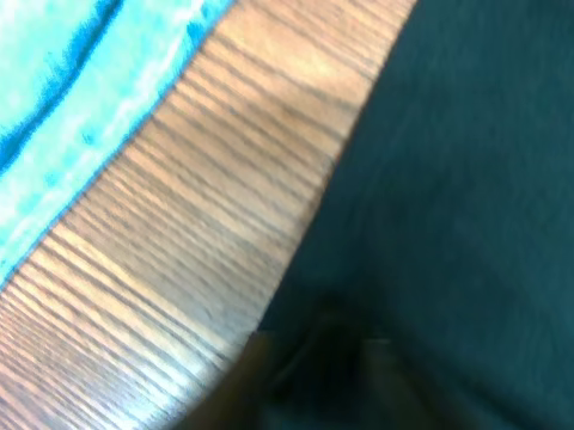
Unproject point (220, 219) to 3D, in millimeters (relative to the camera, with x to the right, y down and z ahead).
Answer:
(-27, 2, 166)

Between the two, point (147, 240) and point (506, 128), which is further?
point (147, 240)

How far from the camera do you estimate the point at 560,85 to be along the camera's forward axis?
0.146 m

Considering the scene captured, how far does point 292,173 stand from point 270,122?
23 mm

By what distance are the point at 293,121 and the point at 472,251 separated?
0.091 meters

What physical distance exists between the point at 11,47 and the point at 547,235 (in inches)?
9.17

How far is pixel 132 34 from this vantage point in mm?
165

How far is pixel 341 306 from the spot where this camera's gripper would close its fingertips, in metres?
0.067

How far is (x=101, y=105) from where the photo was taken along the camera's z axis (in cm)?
16.8

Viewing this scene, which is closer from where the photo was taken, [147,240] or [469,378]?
[469,378]

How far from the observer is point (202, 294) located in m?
0.167

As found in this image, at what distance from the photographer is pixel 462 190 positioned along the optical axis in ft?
0.500

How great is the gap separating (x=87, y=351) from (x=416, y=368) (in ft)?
0.458

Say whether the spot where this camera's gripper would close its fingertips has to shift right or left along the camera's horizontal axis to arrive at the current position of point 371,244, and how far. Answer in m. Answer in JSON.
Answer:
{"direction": "right", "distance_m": 0.027}

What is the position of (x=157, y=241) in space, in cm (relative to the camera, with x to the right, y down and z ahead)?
(-5.4, 1.1, 17.0)

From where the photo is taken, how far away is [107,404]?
173 mm

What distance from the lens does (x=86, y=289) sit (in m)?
0.174

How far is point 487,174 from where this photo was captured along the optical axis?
151 mm

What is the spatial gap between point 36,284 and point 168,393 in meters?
0.074

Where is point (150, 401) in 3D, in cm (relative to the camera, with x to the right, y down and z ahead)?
(-5.8, 8.0, 17.0)

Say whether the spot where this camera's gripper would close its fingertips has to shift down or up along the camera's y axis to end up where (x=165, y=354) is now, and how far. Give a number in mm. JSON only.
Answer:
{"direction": "down", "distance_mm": 25}

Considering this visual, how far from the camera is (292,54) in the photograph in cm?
16.2

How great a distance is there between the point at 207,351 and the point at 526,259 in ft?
0.450

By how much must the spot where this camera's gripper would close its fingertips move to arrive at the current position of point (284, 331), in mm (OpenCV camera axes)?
(-9, 15, 68)

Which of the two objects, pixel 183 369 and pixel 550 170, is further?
pixel 183 369
